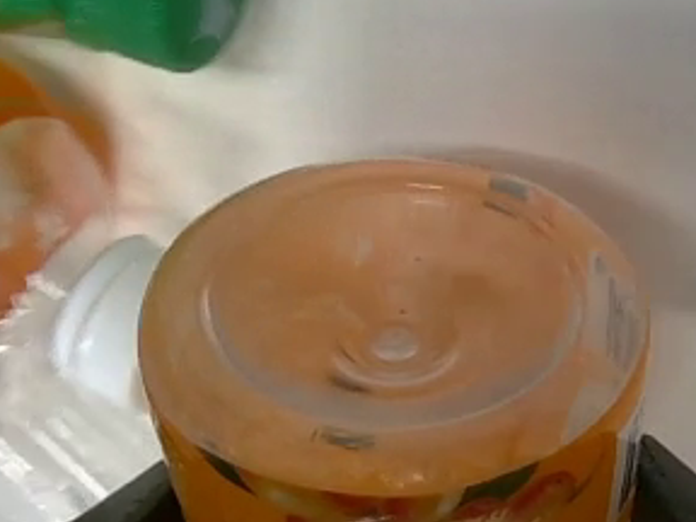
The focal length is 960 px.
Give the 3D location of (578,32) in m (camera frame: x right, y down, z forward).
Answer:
(0.037, -0.037, 0.154)

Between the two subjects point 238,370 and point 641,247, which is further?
point 641,247

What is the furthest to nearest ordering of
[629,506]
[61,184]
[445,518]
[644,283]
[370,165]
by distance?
[61,184]
[644,283]
[370,165]
[629,506]
[445,518]

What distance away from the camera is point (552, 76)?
15.9 cm

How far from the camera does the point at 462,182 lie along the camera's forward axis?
0.139 metres

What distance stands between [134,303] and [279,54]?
54 mm

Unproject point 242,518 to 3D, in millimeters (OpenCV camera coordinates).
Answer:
(-12, 29, 106)

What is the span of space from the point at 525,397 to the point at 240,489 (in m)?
0.033

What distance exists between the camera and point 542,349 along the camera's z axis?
0.371 feet

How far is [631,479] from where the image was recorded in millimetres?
121

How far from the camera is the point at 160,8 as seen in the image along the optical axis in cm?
15.3

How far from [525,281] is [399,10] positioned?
67mm

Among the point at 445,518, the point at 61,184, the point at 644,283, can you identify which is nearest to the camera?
the point at 445,518

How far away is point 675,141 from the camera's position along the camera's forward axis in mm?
152

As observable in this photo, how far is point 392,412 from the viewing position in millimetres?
107

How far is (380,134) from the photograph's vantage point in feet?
0.595

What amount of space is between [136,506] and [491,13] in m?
0.097

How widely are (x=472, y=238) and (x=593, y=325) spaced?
2.2cm

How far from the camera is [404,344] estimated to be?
117 millimetres

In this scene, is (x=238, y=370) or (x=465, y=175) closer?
(x=238, y=370)

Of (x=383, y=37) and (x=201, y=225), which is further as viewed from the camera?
(x=383, y=37)

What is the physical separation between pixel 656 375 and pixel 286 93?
0.289 ft

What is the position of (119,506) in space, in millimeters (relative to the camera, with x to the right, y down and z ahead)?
(-27, 29, 116)
